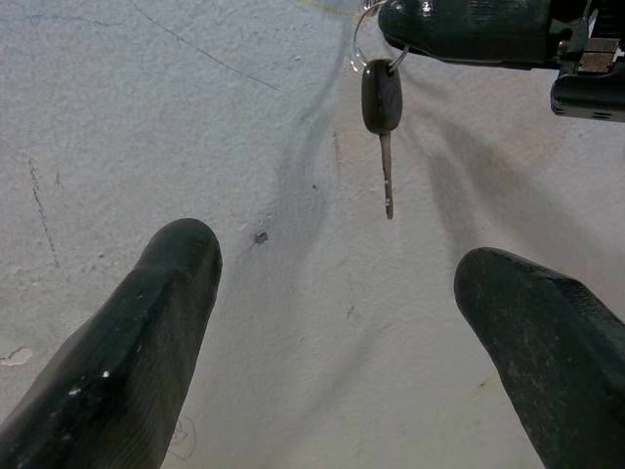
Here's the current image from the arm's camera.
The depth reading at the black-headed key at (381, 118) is 8.1 inches.
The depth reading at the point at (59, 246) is 7.8 inches.
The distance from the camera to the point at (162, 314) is 2.6 inches.
